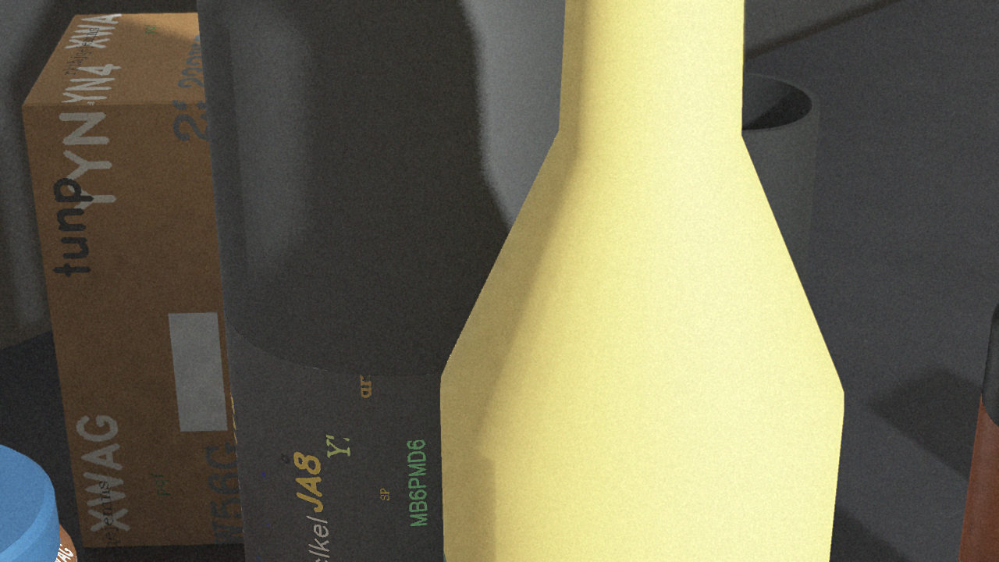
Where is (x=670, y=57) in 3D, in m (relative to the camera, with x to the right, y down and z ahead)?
(0.028, -0.036, 0.283)

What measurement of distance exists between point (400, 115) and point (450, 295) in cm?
4.5

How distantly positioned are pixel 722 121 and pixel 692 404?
0.158 ft

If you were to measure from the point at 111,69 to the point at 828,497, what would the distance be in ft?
1.030

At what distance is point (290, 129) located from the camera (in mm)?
371

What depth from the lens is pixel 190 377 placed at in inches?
22.38

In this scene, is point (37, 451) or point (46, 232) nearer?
point (46, 232)

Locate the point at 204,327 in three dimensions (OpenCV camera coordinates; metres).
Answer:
(-0.095, 0.015, 0.560)

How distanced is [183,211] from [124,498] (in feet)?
0.363

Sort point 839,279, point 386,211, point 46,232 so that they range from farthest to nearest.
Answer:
point 839,279
point 46,232
point 386,211

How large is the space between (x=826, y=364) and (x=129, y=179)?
284mm

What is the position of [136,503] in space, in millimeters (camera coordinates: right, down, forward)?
(-123, 76, 590)

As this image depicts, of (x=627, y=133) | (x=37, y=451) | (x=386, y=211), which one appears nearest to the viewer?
(x=627, y=133)

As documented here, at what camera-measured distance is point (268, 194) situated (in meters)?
0.383

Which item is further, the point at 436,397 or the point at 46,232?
the point at 46,232

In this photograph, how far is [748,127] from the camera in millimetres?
707

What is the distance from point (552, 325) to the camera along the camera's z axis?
298mm

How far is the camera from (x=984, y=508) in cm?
46.0

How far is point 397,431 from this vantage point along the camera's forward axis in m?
0.400

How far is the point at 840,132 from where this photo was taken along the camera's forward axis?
0.933 metres

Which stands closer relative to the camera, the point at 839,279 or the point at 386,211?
the point at 386,211

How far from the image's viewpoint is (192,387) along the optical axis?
1.871 ft

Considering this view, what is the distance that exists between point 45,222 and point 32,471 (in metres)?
0.157
